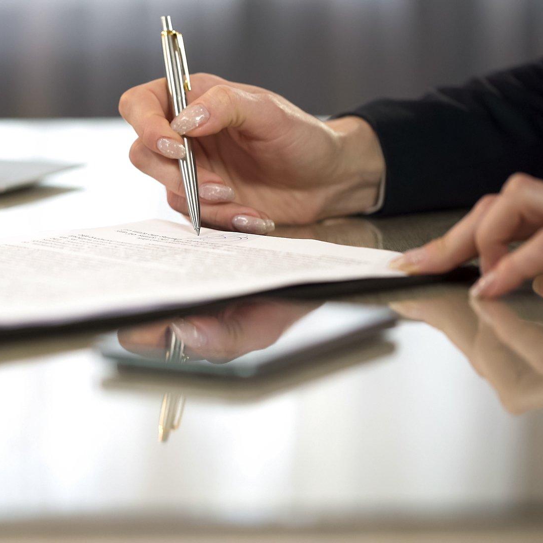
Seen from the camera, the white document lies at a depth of 64.4 centimetres.
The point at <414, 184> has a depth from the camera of 90.5 centimetres.
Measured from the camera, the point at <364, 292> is 66.1 centimetres away.
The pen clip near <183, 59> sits 83.6 centimetres from the camera.
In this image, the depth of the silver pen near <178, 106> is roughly 83.5 centimetres.
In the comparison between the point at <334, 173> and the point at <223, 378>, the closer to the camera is the point at <223, 378>.
